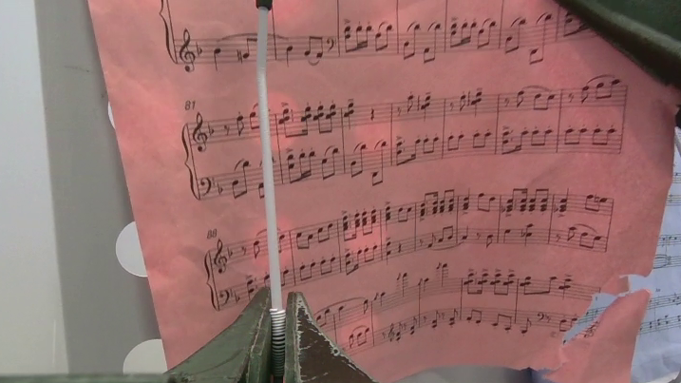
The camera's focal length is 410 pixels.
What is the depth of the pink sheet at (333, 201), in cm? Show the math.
Real size ≈ 21.9 cm
Opposite edges: (130, 201), (666, 201)
Size in the image = 666 − 130 = 536 px
Distance from the camera = focal length × real size / size in the image = 410 × 21.9 / 536 = 16.8 cm
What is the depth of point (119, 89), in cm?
15.1
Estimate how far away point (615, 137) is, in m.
0.17
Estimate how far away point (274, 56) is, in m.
0.15
